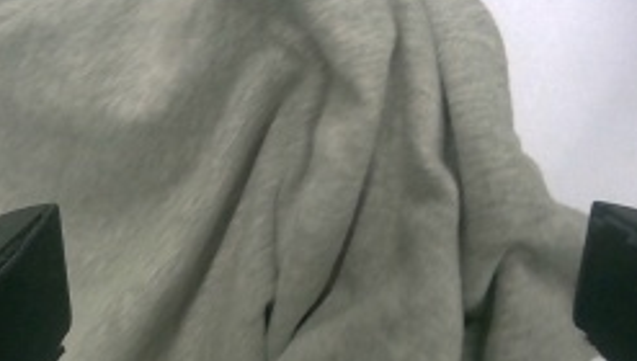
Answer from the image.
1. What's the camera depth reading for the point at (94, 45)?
145 millimetres
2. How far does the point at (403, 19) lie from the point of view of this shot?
131 millimetres
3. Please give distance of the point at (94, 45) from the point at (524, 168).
112 millimetres
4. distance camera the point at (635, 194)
247 millimetres
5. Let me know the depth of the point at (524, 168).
128 millimetres
